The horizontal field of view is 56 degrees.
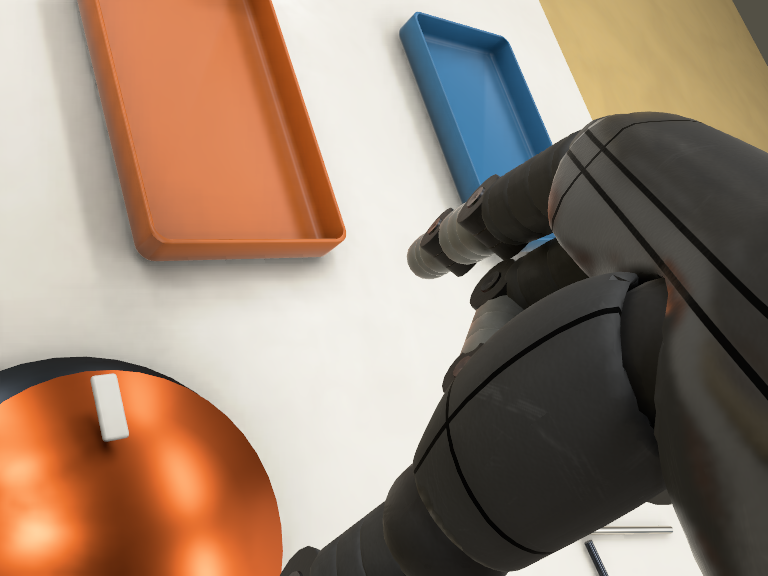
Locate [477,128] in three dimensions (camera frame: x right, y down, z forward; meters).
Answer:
(0.083, -0.142, 0.643)

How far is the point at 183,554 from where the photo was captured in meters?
0.273

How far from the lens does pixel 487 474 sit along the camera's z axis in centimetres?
8.2

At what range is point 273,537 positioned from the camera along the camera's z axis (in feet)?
1.021

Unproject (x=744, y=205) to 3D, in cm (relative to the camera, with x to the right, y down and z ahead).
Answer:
(3.6, -0.8, 7.3)

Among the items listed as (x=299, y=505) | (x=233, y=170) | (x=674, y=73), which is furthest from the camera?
(x=674, y=73)

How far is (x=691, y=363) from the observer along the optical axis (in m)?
0.065

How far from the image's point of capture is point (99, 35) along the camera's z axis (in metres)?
0.405

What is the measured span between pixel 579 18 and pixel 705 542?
312.0 cm

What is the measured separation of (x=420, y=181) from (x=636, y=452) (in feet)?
1.646

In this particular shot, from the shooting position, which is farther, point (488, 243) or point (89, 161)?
point (89, 161)

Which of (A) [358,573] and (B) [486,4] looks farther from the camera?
(B) [486,4]

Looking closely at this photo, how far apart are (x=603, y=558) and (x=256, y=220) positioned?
341 mm

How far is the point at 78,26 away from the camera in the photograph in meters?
0.426

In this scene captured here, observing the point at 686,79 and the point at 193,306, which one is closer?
the point at 193,306

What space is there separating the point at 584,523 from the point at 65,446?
0.237 m

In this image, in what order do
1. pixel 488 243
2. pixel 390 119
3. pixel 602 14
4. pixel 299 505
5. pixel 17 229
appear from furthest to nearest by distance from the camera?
pixel 602 14 > pixel 390 119 > pixel 299 505 > pixel 17 229 > pixel 488 243

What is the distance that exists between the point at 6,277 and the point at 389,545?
1.006 feet

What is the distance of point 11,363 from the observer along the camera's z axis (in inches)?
12.86

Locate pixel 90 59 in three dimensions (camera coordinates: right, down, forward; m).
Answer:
(-0.172, -0.134, 0.421)

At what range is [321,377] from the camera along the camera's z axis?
429 millimetres

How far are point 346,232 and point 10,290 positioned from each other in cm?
21.8

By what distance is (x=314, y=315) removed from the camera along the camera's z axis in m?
0.445
